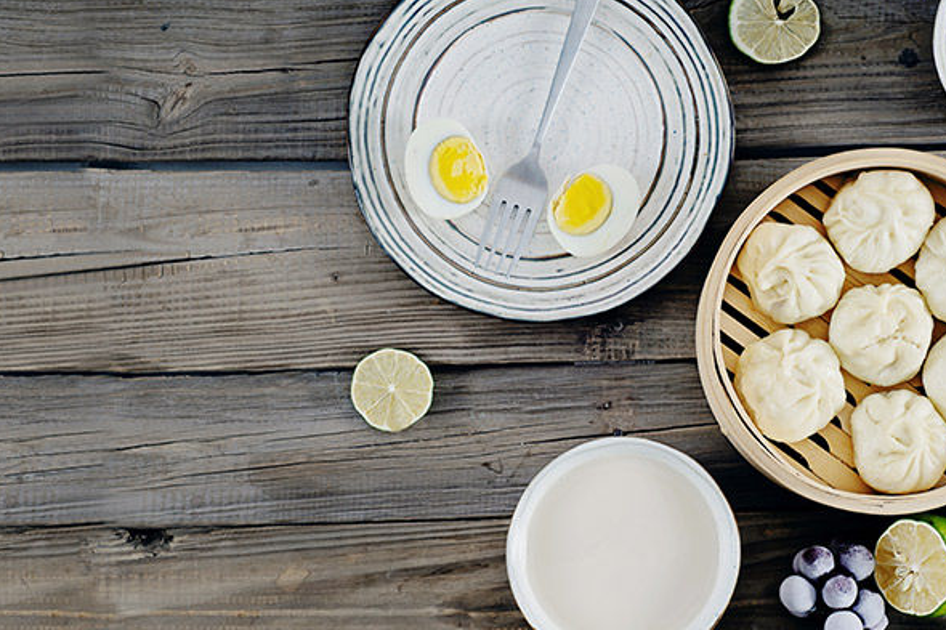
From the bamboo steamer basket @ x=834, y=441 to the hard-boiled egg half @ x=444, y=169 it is 26.3 cm.
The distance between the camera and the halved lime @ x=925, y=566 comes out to 74.7 cm.
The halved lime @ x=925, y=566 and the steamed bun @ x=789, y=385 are 12.6 cm apart.
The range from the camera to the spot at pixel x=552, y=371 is 79.9 cm.
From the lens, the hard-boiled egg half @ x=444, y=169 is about 75.9 cm away.
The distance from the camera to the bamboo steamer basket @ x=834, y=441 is 76.0 cm.
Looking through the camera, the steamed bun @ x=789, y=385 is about 73.4 cm away.
